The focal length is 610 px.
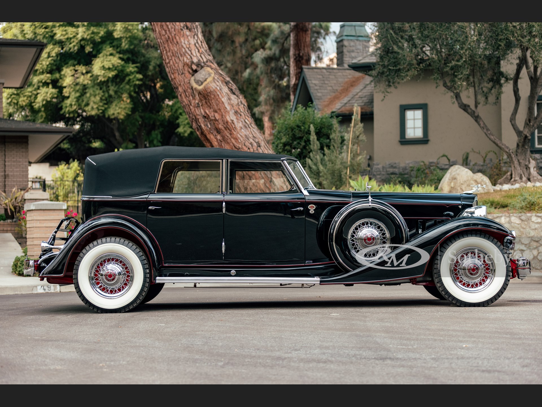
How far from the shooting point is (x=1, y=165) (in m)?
21.2

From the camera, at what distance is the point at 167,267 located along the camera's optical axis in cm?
759

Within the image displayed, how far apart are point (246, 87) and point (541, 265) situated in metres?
30.0

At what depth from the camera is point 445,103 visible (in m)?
24.0

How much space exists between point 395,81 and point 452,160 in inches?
157

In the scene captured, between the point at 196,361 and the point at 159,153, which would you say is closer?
the point at 196,361

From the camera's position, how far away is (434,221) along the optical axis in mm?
7914

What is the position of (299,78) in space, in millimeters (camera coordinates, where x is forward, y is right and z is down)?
(30672, 1449, -6317)

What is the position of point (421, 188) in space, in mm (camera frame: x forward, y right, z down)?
(16141, 3993, -409)

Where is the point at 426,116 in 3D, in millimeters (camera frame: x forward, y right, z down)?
(24266, 6217, -3484)

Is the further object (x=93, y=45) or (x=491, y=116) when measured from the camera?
(x=93, y=45)

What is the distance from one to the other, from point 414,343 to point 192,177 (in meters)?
3.67

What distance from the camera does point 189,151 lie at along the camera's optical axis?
7.85 metres

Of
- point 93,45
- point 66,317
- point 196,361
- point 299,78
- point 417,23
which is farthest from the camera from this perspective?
point 93,45

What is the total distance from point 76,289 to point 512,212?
33.5ft

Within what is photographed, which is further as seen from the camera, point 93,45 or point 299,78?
point 93,45

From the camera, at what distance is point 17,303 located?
28.3ft

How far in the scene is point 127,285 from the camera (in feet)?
24.5

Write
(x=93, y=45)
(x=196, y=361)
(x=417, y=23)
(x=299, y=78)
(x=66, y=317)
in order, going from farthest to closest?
(x=93, y=45), (x=299, y=78), (x=417, y=23), (x=66, y=317), (x=196, y=361)

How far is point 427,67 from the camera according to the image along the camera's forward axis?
21.4m

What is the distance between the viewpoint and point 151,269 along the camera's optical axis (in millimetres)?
7500

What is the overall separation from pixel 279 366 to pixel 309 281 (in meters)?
2.71

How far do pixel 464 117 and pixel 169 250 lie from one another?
62.3 feet
